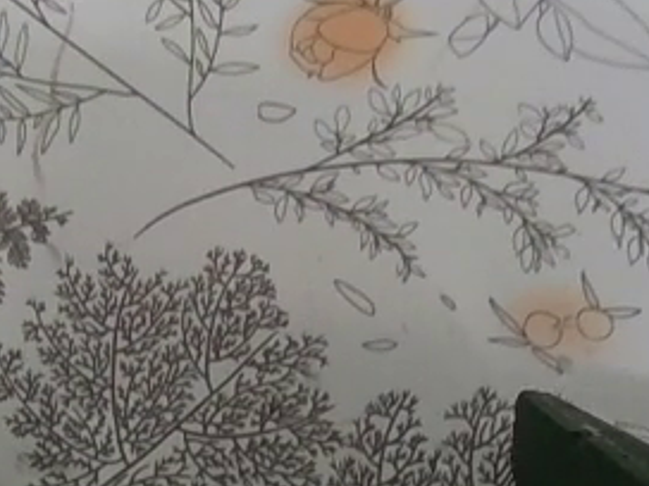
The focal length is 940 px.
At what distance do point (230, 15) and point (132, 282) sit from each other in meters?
0.057

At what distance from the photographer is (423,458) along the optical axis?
0.163 m

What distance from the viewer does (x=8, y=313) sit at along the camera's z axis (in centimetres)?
16.8

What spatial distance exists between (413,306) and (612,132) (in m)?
0.050

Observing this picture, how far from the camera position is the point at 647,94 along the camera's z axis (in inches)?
7.27

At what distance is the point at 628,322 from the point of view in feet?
0.563

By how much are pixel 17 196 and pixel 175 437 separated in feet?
0.182

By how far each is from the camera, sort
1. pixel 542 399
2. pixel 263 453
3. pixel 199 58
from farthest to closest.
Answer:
pixel 199 58
pixel 263 453
pixel 542 399

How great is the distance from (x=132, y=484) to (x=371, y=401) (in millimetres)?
44

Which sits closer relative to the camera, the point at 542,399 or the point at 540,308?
the point at 542,399

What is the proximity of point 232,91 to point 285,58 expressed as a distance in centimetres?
1.2

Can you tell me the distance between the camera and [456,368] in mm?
168

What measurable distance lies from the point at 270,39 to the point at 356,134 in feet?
0.086

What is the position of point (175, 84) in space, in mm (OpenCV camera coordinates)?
(-29, -31, 182)

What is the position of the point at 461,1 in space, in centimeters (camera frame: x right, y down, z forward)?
(2.6, -4.7, 18.9)

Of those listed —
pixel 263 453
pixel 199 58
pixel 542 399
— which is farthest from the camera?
pixel 199 58

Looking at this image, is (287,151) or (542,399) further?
(287,151)

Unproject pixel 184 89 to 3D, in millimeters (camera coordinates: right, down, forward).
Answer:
(-27, -30, 182)

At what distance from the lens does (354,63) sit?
18.5 centimetres

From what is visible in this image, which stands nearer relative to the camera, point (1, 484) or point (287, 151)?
point (1, 484)

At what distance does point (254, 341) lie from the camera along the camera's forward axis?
0.168 meters

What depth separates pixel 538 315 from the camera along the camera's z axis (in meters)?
0.171

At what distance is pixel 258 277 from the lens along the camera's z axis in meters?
0.171
